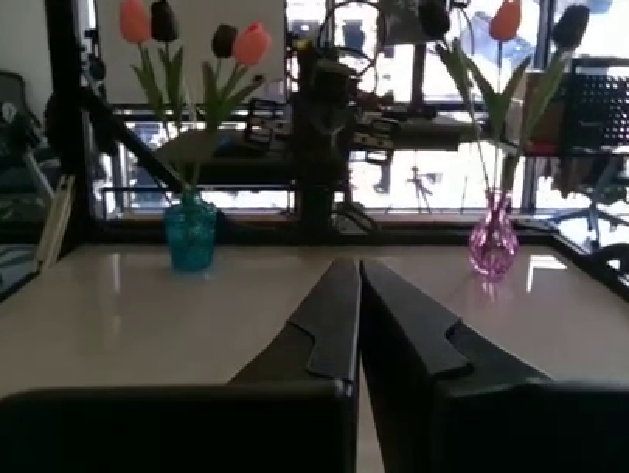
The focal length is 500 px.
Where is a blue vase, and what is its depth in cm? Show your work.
Pixel: (190, 217)
Edges: (190, 192), (190, 271)
Apparent size = 271 − 192 = 79 px
Real size ≈ 10.5 cm
Distance = focal length × real size ÷ apparent size = 500 × 10.5 ÷ 79 = 66.5 cm
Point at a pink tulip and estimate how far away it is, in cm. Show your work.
Pixel: (252, 44)
Edges: (236, 61), (266, 31)
Apparent size = √((266 − 236)² + (61 − 31)²) = 42 px
Real size ≈ 4.6 cm
Distance = focal length × real size ÷ apparent size = 500 × 4.6 ÷ 42 = 54.8 cm
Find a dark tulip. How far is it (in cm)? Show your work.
Pixel: (162, 14)
Edges: (164, 0), (164, 42)
Apparent size = 42 − 0 = 42 px
Real size ≈ 4.4 cm
Distance = focal length × real size ÷ apparent size = 500 × 4.4 ÷ 42 = 52.4 cm
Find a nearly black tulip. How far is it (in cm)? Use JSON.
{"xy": [221, 47], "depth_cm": 66.3}
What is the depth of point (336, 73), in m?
0.609
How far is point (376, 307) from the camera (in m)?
0.083
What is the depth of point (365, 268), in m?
0.098
